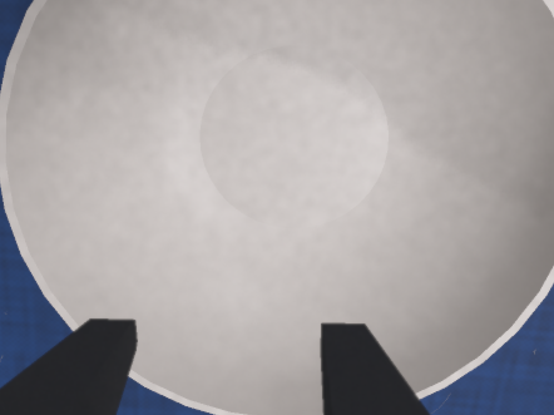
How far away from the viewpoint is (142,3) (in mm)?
190

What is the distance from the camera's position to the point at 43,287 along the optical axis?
19.7 cm

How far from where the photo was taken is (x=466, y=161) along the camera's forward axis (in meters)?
0.216

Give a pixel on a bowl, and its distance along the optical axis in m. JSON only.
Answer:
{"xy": [295, 131], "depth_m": 0.228}

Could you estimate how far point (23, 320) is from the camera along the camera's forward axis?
0.271 m

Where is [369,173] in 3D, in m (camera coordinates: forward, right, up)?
(0.234, 0.039, 0.014)

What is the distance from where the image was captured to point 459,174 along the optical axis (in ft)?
0.720

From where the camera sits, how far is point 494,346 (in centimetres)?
20.0

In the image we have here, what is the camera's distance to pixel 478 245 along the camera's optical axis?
21.6 cm

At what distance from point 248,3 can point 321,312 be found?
0.423 feet

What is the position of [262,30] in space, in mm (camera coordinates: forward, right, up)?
(213, -6, 69)

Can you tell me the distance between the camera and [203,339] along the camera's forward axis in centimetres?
23.0
